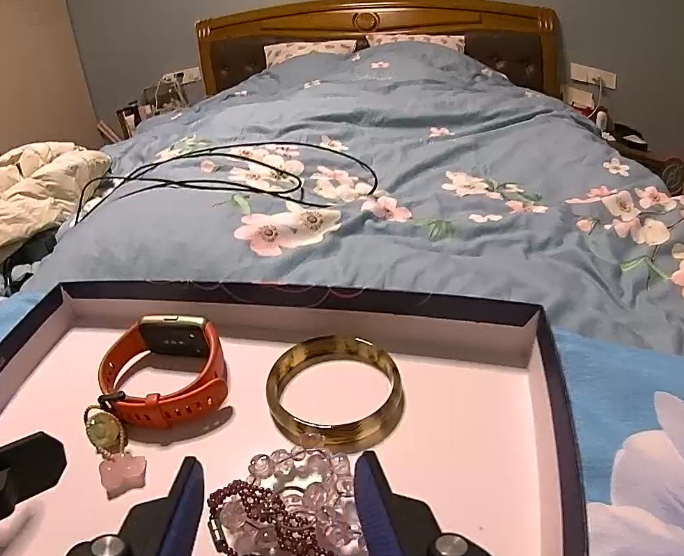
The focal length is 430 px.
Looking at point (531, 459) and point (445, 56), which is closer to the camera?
point (531, 459)

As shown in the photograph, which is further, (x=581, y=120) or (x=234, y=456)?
(x=581, y=120)

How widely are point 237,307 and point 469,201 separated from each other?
518mm

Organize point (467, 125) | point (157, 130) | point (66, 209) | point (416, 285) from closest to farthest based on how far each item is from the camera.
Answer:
point (416, 285)
point (66, 209)
point (467, 125)
point (157, 130)

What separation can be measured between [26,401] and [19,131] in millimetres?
2499

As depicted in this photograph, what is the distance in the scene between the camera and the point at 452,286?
406mm

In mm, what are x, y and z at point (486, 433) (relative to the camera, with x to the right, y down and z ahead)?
(64, 64, 169)

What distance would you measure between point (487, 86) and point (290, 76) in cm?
78.4

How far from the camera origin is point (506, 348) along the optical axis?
7.90 inches

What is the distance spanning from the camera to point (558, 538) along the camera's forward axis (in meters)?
0.113

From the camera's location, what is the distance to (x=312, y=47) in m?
1.807

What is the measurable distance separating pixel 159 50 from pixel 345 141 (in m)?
1.972

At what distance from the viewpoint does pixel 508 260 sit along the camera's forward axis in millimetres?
504

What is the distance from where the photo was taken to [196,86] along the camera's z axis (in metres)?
2.217

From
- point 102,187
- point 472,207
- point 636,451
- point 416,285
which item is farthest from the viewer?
point 102,187

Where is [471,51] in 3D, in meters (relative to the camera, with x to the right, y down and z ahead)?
(0.620, -1.062, 1.724)

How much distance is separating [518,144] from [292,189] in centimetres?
57.9

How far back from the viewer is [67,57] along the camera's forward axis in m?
2.088

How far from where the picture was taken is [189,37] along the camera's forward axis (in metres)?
2.065

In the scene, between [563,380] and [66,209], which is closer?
[563,380]

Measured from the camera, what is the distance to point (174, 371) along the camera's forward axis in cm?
20.9

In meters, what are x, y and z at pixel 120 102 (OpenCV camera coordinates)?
(-1.357, -1.220, 2.360)

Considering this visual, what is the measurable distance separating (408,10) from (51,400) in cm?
211.6
